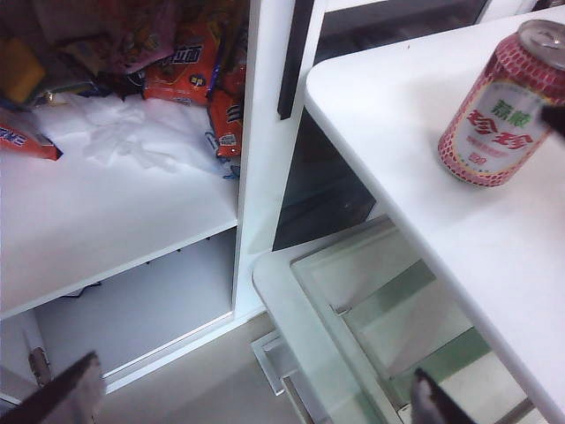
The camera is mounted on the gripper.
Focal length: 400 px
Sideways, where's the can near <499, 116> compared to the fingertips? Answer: right: 6.1 inches
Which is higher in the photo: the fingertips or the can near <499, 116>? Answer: the can near <499, 116>
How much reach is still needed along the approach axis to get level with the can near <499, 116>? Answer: approximately 8.5 inches
